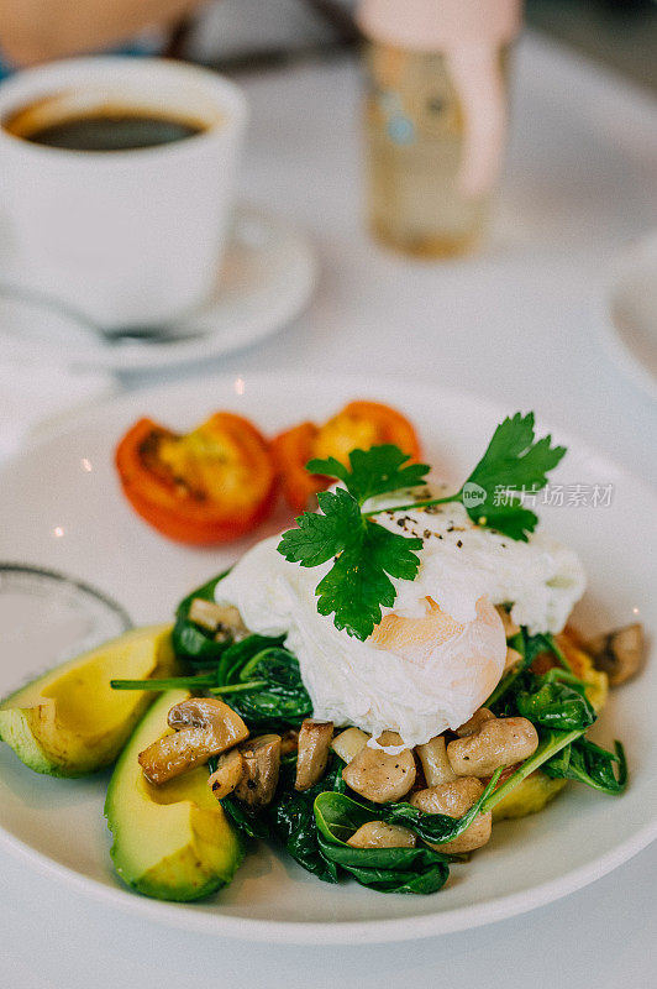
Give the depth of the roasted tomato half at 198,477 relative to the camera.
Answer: 60.4 cm
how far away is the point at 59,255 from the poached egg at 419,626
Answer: 30.7 cm
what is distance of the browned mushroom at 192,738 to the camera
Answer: 47.2 cm
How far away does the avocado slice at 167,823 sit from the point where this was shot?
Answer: 45.1 cm
